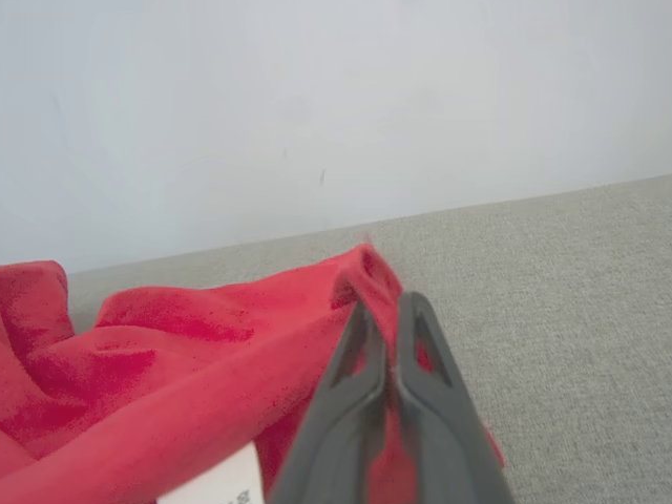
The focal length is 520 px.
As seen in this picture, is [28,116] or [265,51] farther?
[28,116]

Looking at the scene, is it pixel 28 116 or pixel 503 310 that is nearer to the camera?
pixel 503 310

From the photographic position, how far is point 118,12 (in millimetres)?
576

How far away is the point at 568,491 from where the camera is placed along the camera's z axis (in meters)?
0.17

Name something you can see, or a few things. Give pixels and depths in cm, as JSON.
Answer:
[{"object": "garment", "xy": [0, 402], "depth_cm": 26.6}]

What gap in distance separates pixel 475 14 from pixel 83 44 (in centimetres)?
41.2

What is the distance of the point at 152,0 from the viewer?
0.57 meters

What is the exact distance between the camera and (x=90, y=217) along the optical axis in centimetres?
68.7

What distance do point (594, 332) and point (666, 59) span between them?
41.2cm

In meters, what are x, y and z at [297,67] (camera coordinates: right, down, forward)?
(-0.037, -0.193, 0.568)

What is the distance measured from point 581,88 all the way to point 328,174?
0.960 ft

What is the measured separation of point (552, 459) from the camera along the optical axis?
0.595ft

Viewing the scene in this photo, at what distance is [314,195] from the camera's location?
0.63m

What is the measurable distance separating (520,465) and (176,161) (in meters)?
0.55

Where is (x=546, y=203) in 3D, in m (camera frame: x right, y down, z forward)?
(0.173, -0.041, 0.405)

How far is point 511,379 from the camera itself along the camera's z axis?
22.3 centimetres

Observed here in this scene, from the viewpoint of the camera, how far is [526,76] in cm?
52.9

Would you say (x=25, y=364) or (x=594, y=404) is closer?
(x=594, y=404)
